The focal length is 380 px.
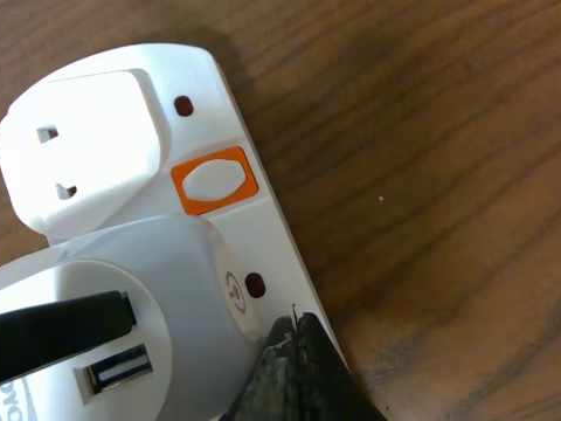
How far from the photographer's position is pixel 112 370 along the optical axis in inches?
2.76

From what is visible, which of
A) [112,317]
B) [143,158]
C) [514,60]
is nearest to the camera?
[112,317]

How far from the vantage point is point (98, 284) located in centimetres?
7.1

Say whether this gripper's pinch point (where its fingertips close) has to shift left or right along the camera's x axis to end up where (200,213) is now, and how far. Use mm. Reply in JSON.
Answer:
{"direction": "left", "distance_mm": 21}

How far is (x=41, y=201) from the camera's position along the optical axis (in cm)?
10.6

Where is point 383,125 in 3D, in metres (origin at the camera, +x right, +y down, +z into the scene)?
(0.034, -0.028, 0.125)

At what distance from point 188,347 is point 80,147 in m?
0.068

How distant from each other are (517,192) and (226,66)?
0.104m

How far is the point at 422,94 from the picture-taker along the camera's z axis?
12.4 cm

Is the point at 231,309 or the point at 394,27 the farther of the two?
the point at 394,27

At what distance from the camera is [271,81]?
13.1 centimetres

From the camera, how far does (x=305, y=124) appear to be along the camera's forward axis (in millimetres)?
128

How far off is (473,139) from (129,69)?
10.8cm

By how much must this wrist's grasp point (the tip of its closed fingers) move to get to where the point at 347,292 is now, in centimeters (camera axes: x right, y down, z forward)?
(2.2, -0.8, 2.7)

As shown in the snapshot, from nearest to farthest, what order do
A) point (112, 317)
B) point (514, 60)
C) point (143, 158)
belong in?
point (112, 317), point (143, 158), point (514, 60)

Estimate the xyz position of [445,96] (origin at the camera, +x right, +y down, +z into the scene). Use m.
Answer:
(0.054, -0.037, 0.123)

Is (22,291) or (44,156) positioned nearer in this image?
(22,291)

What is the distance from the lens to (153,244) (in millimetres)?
75

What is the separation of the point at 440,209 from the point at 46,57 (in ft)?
0.502

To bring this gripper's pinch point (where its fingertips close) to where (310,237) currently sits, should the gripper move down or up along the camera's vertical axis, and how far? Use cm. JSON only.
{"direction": "up", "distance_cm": 2.5}

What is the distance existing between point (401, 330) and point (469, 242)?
0.114 ft

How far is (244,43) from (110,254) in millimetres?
92

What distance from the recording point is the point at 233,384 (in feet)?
0.244

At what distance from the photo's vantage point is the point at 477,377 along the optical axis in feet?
0.377

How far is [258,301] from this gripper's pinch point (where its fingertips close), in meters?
0.013

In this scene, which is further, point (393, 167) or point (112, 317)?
point (393, 167)

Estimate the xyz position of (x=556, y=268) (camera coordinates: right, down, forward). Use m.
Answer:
(0.084, 0.018, 0.115)
